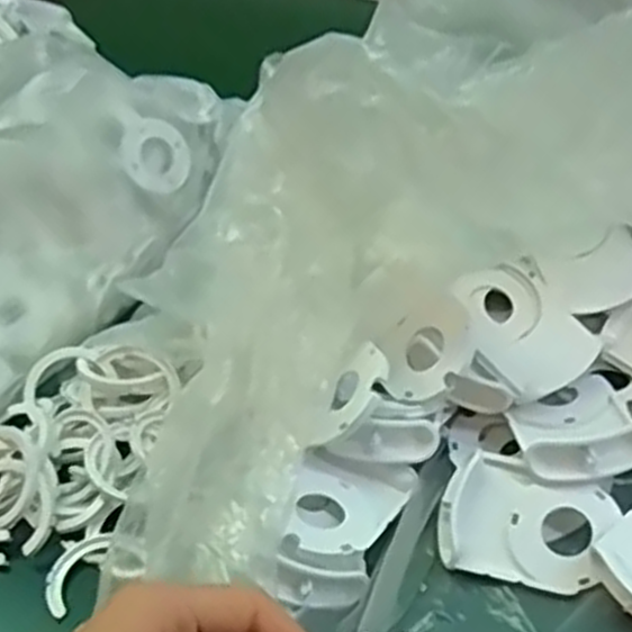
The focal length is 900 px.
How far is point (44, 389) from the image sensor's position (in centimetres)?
49.6

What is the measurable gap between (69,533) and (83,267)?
6.59 inches

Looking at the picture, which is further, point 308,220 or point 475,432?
point 475,432

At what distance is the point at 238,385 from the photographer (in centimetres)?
40.7

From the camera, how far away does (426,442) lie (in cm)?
43.4

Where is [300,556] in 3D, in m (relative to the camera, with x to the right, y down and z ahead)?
(-0.007, 0.107, 0.390)

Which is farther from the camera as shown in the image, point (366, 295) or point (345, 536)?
point (366, 295)

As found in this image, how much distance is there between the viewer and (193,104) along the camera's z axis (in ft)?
2.008

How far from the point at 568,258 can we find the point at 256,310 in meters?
0.184

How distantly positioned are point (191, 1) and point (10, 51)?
123.4 cm

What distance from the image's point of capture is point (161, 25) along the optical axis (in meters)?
1.823

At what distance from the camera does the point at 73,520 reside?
0.434m

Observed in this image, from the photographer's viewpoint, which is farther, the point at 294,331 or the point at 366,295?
the point at 366,295

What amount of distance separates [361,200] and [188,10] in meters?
1.444

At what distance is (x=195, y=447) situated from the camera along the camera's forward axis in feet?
1.291

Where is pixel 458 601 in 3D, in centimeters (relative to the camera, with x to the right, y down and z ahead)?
(6.6, 13.2, 40.1)

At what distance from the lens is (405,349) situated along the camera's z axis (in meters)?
0.465

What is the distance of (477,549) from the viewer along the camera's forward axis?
0.407 m

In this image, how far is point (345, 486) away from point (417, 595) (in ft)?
0.208

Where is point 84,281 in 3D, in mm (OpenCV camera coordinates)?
(-131, -18, 524)

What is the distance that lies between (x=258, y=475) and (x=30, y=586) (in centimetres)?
12.8
